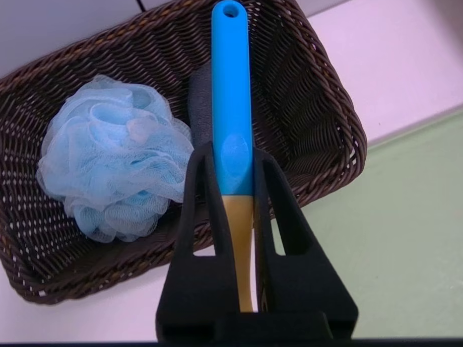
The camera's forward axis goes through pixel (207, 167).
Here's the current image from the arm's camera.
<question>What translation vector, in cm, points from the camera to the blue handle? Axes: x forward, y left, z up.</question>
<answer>[11.3, -0.8, 3.2]</answer>
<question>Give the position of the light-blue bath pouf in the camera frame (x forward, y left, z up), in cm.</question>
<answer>[24.0, 7.0, 0.9]</answer>
